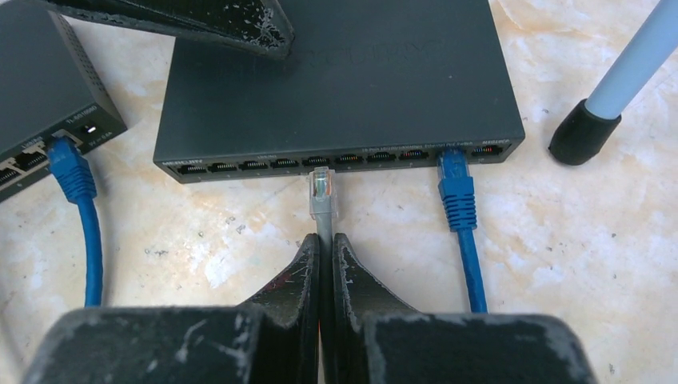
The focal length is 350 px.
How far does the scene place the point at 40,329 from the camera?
0.493 feet

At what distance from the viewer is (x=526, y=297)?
0.465 ft

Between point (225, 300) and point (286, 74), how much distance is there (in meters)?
0.10

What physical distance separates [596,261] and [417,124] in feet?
0.31

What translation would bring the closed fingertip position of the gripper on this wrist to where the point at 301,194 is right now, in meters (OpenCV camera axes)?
(-0.014, -0.021, 0.017)

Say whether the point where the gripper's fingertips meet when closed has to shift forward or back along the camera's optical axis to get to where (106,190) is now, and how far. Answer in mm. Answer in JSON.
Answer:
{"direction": "forward", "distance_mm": 25}

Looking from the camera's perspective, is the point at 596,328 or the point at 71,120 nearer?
the point at 596,328

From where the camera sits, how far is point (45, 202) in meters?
0.17

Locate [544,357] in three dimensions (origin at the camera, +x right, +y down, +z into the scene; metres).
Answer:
(0.019, 0.015, 0.031)

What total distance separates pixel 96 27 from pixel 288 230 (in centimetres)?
18.8

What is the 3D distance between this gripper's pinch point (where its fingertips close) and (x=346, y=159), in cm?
3.7

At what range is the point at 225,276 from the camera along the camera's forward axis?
0.503ft

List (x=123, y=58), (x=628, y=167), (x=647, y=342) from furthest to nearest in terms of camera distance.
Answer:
(x=123, y=58) > (x=628, y=167) > (x=647, y=342)

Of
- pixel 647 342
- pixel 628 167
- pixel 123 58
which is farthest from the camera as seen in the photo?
pixel 123 58

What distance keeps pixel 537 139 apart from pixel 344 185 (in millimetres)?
97

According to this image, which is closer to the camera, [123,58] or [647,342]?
[647,342]

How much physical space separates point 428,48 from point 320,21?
0.178 ft

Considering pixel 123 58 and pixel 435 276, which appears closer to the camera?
pixel 435 276

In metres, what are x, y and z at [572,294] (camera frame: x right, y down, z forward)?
(0.096, 0.041, 0.141)

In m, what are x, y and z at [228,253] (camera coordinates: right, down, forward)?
(-0.051, 0.027, 0.157)

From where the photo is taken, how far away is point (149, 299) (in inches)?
5.98

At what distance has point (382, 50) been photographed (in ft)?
0.53

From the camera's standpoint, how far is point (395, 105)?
0.492ft

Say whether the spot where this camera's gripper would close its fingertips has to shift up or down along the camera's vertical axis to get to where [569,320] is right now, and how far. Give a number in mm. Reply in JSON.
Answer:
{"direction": "down", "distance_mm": 30}

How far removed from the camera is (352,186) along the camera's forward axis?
16.5cm

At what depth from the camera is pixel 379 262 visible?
0.496 feet

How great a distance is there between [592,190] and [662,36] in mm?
66
